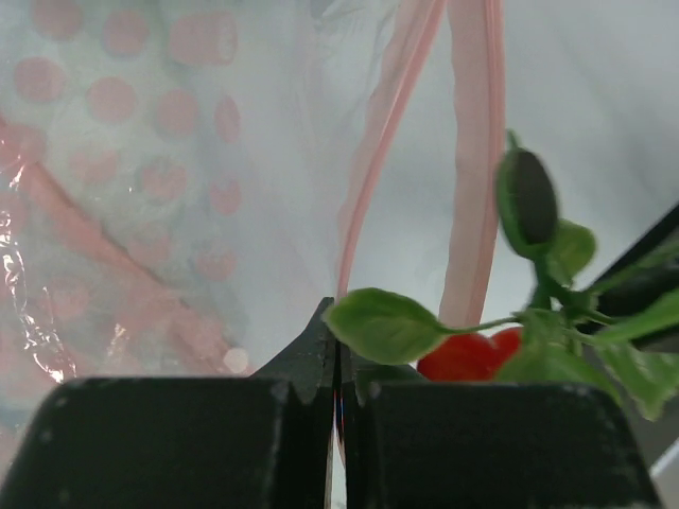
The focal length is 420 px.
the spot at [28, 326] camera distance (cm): 24.5
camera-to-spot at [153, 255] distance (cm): 25.6
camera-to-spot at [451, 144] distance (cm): 28.4
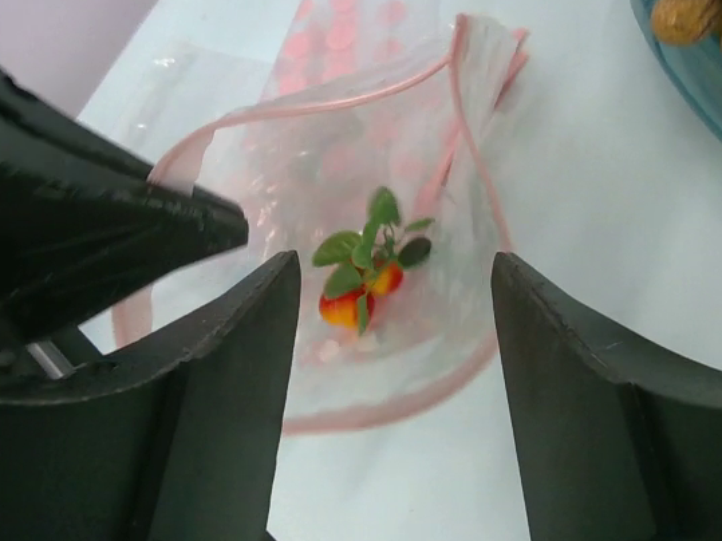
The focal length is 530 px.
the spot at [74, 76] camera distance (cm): 62.9
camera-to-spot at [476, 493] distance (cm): 29.3
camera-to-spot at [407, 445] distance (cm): 32.2
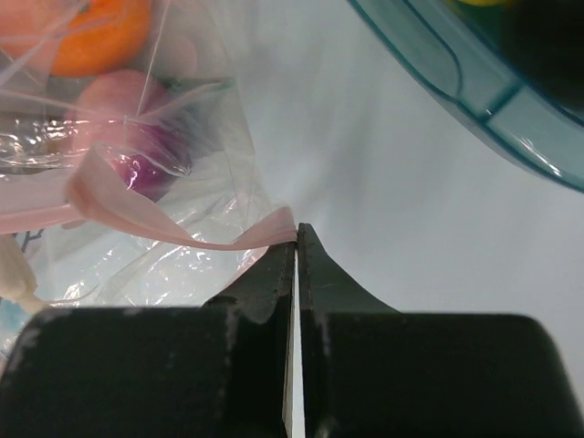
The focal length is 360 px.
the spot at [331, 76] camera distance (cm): 21.6
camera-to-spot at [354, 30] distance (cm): 20.8
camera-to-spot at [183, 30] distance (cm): 21.7
